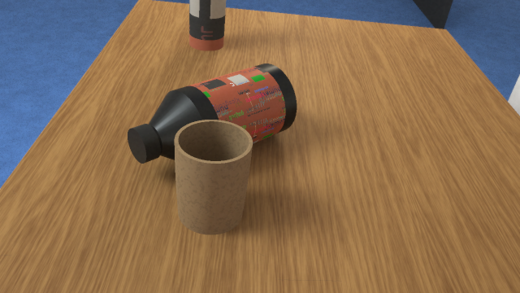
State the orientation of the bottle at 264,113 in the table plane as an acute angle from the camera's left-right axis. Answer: 42 degrees
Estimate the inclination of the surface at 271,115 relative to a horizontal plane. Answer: 78 degrees
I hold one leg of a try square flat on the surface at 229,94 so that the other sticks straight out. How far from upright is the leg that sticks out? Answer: 25 degrees
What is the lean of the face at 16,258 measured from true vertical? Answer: 90 degrees
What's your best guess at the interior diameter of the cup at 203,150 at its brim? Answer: 5.0 cm
